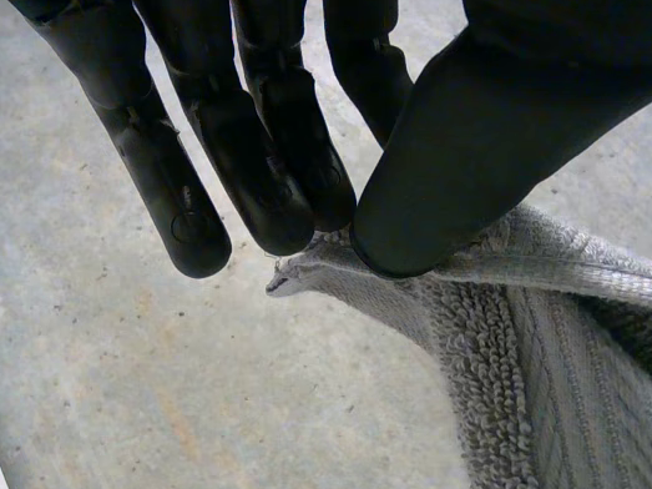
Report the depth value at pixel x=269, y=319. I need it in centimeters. 73.4 cm.
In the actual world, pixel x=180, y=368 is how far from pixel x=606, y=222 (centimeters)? 73.1 cm.
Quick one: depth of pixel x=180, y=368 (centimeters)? 70.3 cm.
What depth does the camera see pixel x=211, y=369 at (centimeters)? 70.3 cm.
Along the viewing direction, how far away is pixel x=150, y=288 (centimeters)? 74.6 cm.
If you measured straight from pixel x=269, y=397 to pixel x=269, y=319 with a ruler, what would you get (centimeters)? 11.3 cm.
